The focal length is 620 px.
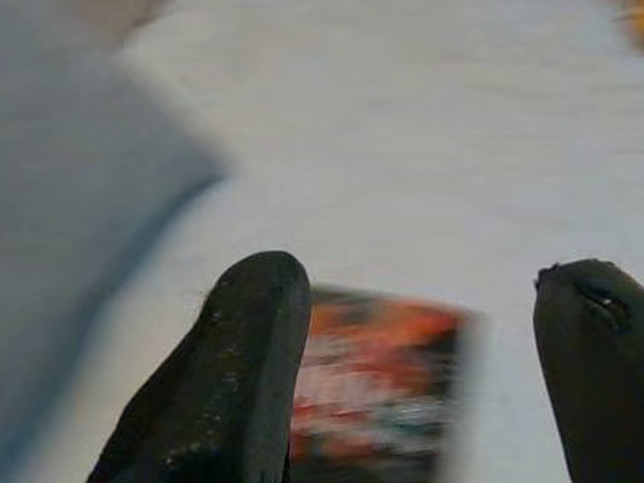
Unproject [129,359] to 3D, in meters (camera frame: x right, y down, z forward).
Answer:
(-0.101, 0.063, 0.335)

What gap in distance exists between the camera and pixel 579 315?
81 millimetres

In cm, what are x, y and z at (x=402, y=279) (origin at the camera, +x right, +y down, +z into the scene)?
(5.1, 2.4, 38.1)

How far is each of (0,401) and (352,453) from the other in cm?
15.6

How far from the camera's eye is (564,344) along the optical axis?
0.284 feet

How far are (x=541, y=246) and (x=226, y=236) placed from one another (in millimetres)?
213

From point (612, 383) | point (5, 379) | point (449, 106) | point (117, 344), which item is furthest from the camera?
point (449, 106)

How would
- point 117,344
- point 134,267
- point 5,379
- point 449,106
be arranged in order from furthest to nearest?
point 449,106, point 134,267, point 117,344, point 5,379

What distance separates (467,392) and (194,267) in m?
0.187

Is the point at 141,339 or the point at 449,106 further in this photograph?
the point at 449,106

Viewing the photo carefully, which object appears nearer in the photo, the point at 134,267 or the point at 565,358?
the point at 565,358

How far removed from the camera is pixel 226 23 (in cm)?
81.5

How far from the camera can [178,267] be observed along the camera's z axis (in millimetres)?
397

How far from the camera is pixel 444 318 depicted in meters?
0.346

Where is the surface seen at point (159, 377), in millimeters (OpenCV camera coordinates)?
(-18, 16, 72)

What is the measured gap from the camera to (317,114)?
0.574 metres

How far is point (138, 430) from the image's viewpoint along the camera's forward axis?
0.214 ft

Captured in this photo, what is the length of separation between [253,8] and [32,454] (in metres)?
0.700

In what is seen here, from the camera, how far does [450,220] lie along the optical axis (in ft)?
1.426

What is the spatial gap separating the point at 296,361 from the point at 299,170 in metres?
0.411

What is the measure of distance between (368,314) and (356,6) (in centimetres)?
63.0

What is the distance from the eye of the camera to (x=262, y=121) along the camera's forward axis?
56.3cm
